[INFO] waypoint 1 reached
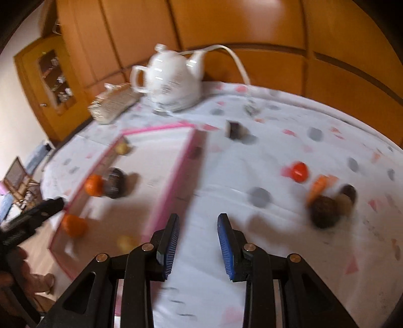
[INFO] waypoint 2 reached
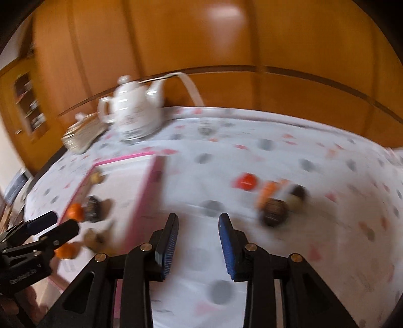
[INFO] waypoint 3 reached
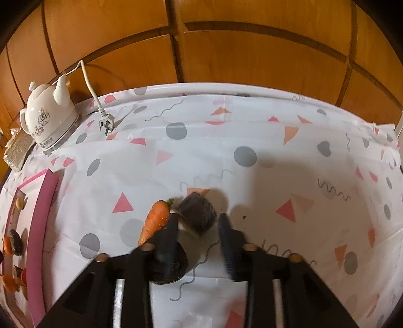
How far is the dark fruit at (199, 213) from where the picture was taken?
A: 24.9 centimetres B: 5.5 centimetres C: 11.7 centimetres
C

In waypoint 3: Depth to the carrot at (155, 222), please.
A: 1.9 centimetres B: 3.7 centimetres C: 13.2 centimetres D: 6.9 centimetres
C

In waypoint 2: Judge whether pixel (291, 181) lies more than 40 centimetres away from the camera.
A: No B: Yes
A

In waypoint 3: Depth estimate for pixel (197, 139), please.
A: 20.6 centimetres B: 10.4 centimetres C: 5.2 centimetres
A

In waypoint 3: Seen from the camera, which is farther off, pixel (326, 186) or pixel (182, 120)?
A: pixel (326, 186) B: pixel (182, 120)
B

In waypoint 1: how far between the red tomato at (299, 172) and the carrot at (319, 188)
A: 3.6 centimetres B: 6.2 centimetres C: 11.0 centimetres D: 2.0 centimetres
A

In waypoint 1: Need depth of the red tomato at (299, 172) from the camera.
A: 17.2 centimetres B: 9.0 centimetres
A

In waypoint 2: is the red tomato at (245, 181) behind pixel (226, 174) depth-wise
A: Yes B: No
B

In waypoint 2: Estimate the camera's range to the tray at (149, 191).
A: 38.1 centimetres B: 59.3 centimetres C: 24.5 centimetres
C

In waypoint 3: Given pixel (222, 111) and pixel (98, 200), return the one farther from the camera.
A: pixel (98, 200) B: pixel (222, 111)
B

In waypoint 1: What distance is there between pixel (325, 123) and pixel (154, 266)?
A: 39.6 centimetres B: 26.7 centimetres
A

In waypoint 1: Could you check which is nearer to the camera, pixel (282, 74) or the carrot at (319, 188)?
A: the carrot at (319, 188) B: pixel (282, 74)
A

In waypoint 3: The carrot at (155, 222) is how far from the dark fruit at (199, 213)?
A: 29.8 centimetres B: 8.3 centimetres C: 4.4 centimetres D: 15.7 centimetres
C

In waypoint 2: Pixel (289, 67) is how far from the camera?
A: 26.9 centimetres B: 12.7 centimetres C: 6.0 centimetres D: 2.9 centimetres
A

